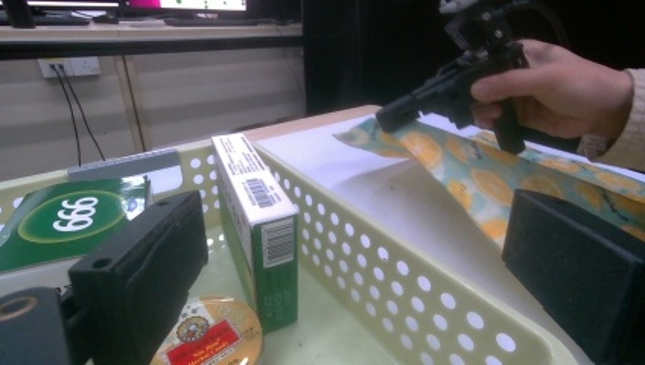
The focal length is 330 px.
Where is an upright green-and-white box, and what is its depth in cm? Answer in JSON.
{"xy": [254, 221], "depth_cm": 18.0}
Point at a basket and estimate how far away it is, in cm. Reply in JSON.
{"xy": [394, 280], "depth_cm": 19.6}
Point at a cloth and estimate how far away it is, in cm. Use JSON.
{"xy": [486, 166], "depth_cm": 34.6}
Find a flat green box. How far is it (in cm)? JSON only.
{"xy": [69, 218], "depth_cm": 19.5}
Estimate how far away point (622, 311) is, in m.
0.061
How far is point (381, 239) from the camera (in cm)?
19.8
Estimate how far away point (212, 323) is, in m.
0.200
